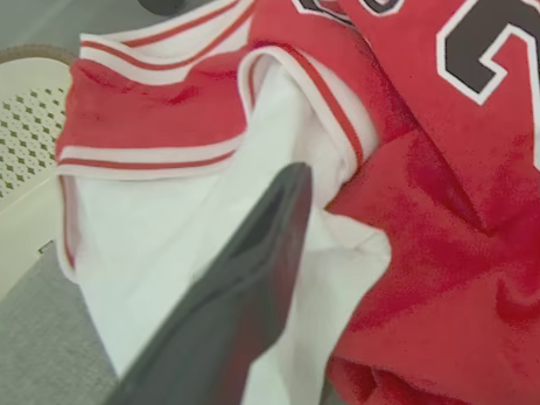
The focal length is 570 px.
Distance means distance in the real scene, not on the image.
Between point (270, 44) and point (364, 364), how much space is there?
4.16 inches

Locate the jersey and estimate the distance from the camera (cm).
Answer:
(489, 244), 17.1 cm

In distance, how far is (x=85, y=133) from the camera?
0.227m

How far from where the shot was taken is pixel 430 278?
0.533 ft

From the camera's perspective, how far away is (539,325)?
0.155 metres

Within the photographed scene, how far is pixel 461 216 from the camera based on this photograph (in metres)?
0.179

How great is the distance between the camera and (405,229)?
172 mm

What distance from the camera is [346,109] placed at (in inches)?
7.00

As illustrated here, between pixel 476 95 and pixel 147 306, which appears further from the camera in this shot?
pixel 147 306

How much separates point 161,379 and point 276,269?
0.080ft

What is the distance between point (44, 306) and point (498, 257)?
0.567 ft

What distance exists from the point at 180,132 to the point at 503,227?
0.127 metres

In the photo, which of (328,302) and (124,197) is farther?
(124,197)

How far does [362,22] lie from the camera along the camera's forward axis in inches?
7.10

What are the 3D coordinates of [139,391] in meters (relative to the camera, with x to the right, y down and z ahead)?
(-0.014, 0.021, 0.071)

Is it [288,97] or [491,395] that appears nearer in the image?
[491,395]

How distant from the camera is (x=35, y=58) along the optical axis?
0.625 metres

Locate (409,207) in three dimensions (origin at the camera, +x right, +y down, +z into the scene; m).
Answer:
(0.043, 0.002, 0.174)
